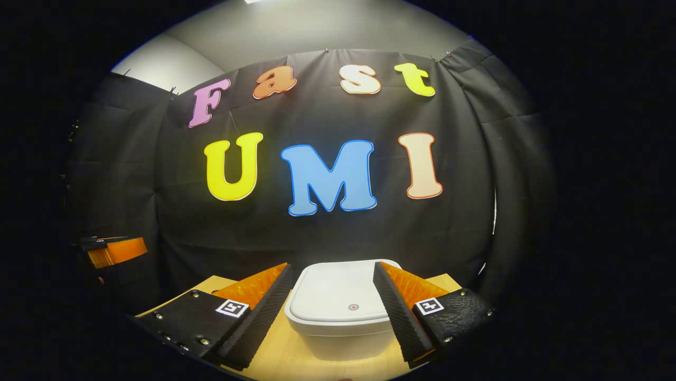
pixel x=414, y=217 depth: 0.606 m
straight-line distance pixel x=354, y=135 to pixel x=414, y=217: 0.427 m
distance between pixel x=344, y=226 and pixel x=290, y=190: 0.247 m
